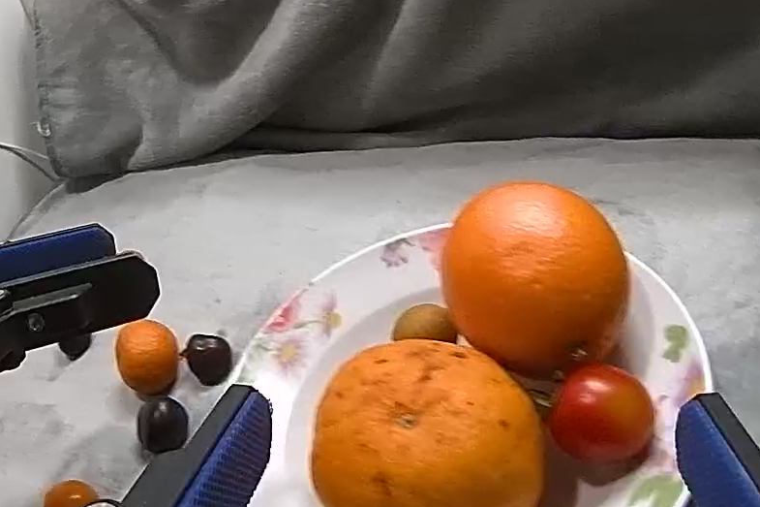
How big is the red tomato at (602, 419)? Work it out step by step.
Real size ≈ 3.0 cm
Edge pixels: (583, 459), (626, 372)
Size in the image = √((626 − 583)² + (459 − 372)²) = 97 px
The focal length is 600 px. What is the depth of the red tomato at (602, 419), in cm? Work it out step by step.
Distance from the camera = focal length × real size / size in the image = 600 × 3.0 / 97 = 18.6 cm
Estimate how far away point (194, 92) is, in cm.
41.8
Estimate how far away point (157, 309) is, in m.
0.319
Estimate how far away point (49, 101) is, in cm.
42.8
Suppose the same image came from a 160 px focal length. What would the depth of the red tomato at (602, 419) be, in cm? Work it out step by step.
Distance from the camera = focal length × real size / size in the image = 160 × 3.0 / 97 = 4.9 cm
